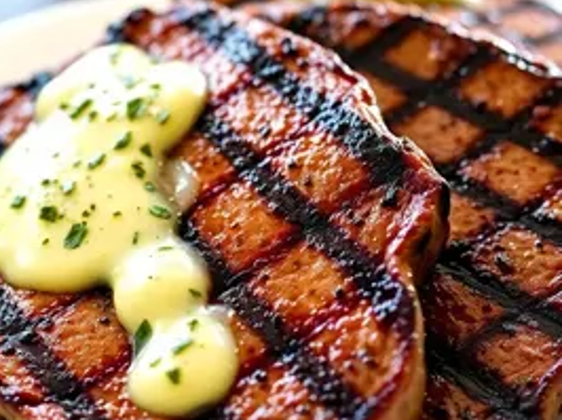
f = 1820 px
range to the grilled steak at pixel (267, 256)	16.5 inches
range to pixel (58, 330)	16.6 inches
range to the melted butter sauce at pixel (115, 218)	16.9 inches
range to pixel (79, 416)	15.8 inches
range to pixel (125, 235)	16.8 inches
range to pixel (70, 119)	18.2 inches
